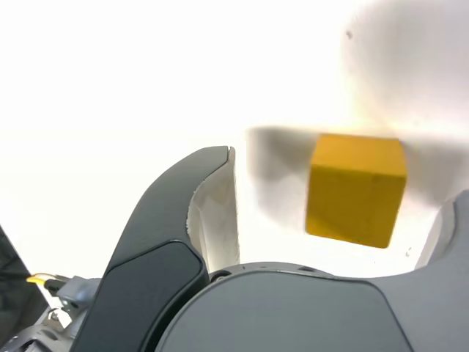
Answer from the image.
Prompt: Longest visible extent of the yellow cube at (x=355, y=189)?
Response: About 5.2 centimeters, I think.

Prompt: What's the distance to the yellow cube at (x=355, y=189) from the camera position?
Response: The camera is 12.1 centimeters from the yellow cube at (x=355, y=189).

